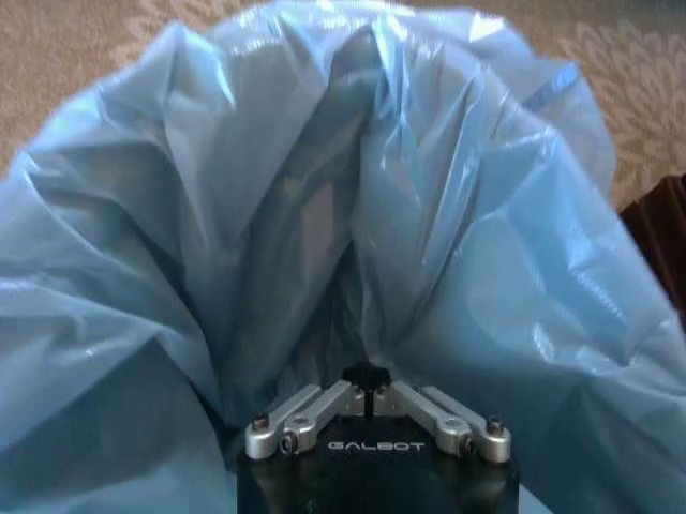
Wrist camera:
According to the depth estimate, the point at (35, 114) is 40.4 centimeters from the camera.
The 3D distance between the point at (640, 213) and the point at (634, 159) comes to 11.6 centimeters.
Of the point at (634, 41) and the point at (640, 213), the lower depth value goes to the point at (640, 213).
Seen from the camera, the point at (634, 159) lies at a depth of 50.9 centimeters.
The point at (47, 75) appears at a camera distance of 42.4 centimeters.
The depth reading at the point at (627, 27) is 61.6 centimeters.
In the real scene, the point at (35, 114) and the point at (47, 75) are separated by 4.6 centimeters, point to point.
